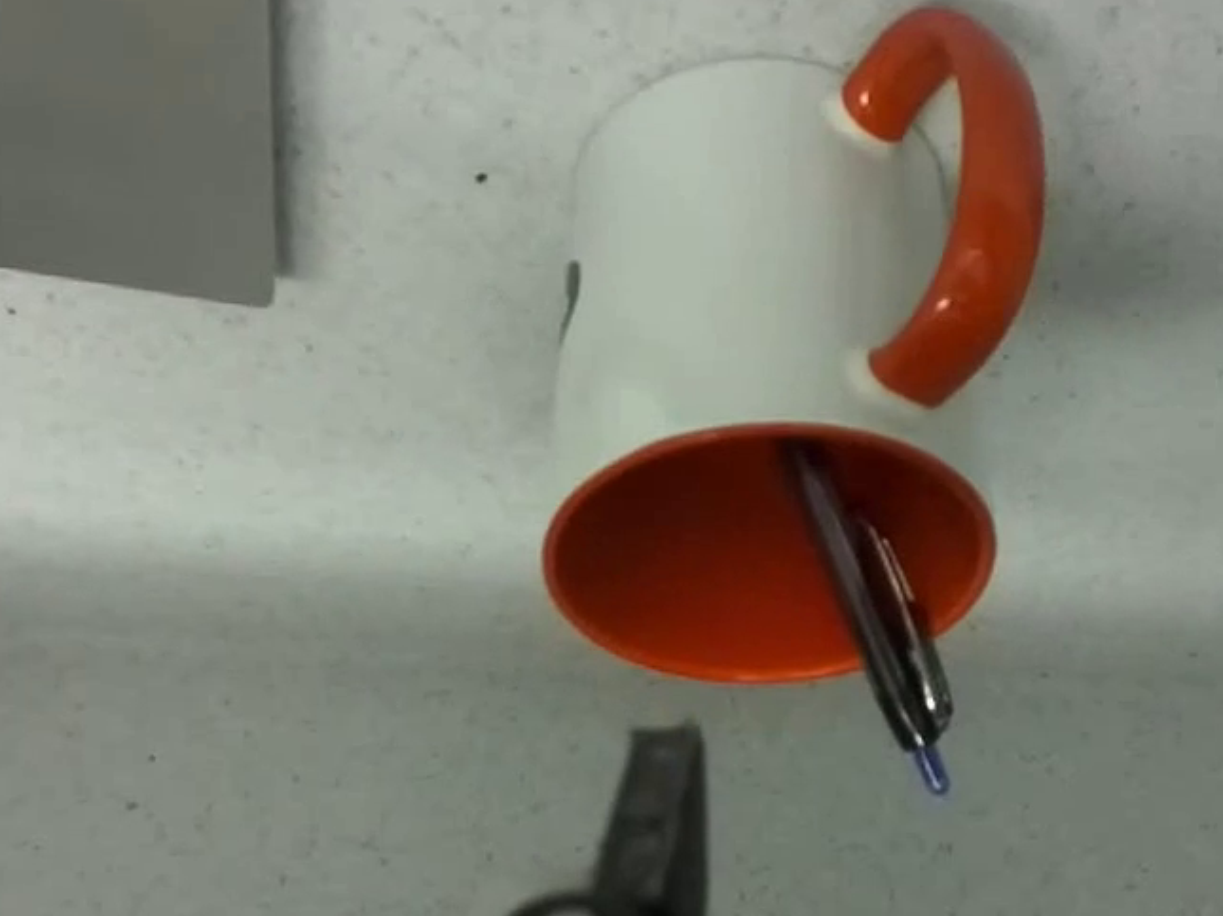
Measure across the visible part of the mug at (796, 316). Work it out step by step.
Actual span ≈ 12.3 cm
Endpoints: (759, 682), (822, 67)
Apparent span = √((822 − 759)² + (682 − 67)²) = 618 px
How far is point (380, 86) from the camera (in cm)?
28.0
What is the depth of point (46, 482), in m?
0.383
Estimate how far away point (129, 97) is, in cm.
26.3
